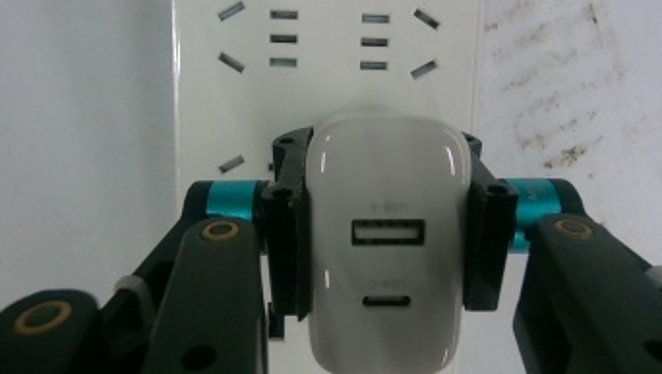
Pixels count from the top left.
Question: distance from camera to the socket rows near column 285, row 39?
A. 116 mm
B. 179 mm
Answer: A

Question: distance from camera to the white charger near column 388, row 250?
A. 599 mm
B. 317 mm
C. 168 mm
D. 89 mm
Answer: D

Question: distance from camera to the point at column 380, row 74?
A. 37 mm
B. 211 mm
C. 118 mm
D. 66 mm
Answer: C

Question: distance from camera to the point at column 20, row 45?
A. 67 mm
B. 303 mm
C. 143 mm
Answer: C

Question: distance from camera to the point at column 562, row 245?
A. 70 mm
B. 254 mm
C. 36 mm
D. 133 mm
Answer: A

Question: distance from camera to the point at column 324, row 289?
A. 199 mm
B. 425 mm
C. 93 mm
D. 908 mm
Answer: C

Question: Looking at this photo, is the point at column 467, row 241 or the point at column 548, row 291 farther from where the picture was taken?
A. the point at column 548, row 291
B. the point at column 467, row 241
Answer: B

